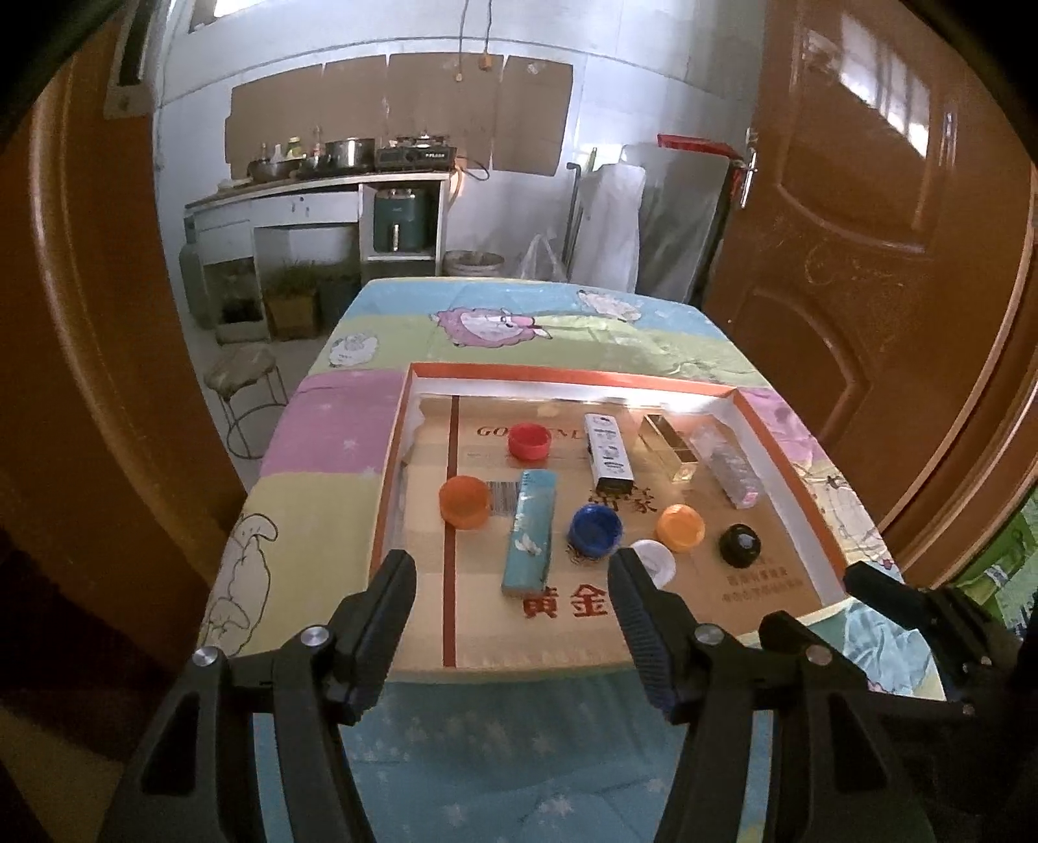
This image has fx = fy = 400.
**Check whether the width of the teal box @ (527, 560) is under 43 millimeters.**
Yes

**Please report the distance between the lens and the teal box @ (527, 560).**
20.4 centimeters

